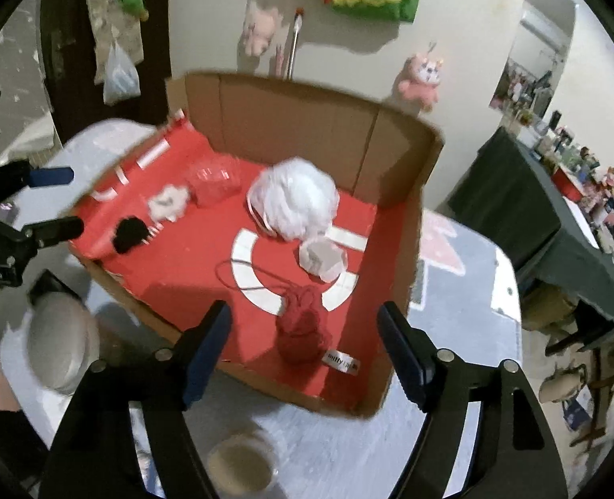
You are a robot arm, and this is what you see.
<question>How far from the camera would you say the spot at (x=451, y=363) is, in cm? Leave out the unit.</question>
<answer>6.6</answer>
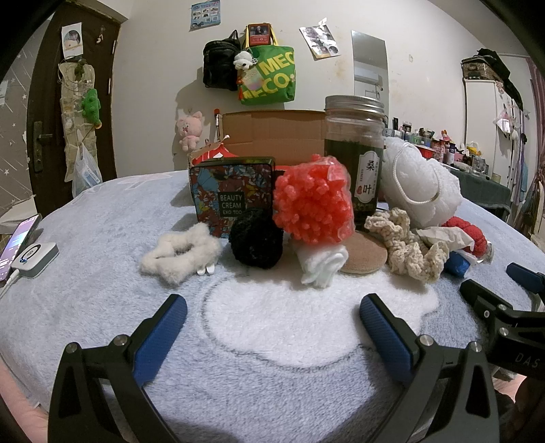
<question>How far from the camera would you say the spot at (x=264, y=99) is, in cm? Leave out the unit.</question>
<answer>99.8</answer>
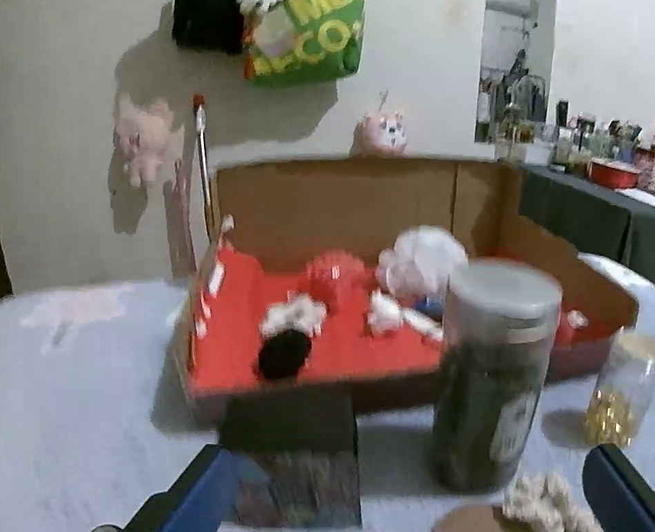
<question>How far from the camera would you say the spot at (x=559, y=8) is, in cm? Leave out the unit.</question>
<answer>118.2</answer>
